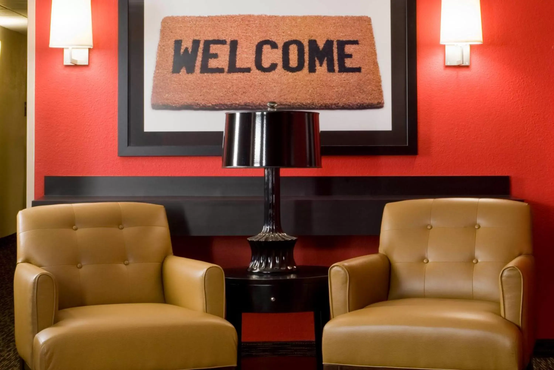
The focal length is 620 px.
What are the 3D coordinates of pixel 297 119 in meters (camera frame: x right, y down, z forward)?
(0.09, -0.28, 2.70)

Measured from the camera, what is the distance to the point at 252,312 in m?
3.02

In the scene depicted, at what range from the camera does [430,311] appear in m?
2.31

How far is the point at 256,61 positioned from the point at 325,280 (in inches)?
49.5

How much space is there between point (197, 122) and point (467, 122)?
1.44m

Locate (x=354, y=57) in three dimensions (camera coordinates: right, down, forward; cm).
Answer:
(41, -67, 327)

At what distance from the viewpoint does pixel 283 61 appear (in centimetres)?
326

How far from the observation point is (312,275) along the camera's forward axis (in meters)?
2.68

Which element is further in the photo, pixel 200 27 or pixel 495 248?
pixel 200 27

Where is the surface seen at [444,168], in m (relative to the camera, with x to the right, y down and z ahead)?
(0.89, -0.09, 3.30)

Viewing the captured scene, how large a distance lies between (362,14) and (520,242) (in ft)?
4.67

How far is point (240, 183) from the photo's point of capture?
327 centimetres

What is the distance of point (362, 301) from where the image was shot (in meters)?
2.55

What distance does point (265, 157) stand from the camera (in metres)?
2.66

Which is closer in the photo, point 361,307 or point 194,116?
point 361,307

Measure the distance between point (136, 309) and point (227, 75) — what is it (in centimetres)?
136

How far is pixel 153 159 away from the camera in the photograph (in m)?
3.31

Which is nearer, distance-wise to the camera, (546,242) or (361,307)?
(361,307)

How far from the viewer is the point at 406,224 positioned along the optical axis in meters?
2.89

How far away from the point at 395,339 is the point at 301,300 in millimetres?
513

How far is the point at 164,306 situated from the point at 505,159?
194 centimetres
